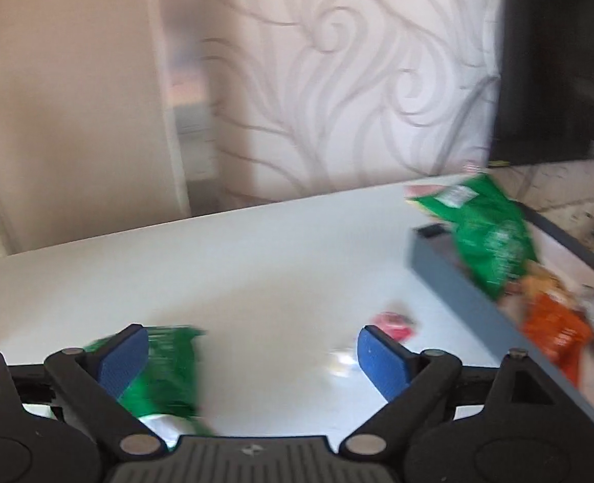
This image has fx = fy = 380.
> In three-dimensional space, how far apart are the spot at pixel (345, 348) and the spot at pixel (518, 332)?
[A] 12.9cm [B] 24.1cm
[A] 12.9cm
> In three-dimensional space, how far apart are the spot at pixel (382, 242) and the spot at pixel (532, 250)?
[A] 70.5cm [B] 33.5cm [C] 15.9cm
[C] 15.9cm
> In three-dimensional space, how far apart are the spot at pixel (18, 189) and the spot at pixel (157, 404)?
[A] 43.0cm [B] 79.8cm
[A] 43.0cm
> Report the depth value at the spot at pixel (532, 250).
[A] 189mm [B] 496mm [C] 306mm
[C] 306mm
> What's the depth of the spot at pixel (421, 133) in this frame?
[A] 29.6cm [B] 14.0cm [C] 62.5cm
[C] 62.5cm
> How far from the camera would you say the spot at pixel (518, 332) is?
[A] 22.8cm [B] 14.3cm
[A] 22.8cm
